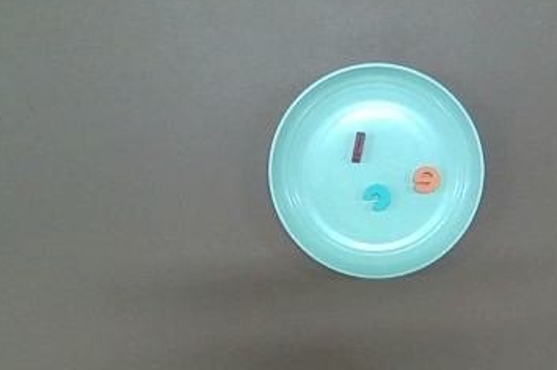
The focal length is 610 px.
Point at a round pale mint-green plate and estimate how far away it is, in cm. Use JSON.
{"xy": [416, 126], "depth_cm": 57.1}
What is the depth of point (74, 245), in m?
0.580
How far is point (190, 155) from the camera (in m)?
0.571
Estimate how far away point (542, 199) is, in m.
0.597
